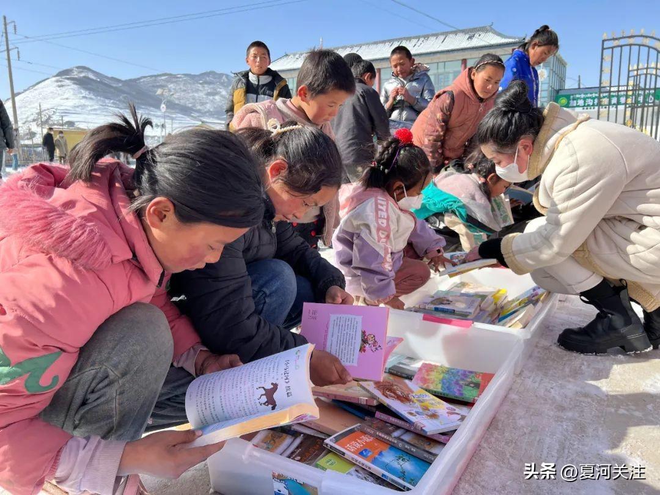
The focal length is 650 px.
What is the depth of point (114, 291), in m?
1.20
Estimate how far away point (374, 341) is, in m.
1.52
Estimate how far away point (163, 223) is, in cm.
121.9
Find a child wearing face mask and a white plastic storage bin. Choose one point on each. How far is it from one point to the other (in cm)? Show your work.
Child wearing face mask: at (387, 226), depth ~ 203.5 cm
White plastic storage bin: at (512, 290), depth ~ 235.5 cm
Offset across the image ~ 53.2 cm
Depth offset = 235.5 - 203.5 = 32.0 cm
Total distance = sqrt(offset across the image**2 + depth offset**2) = sqrt(53.2**2 + 32.0**2) = 62.1 cm
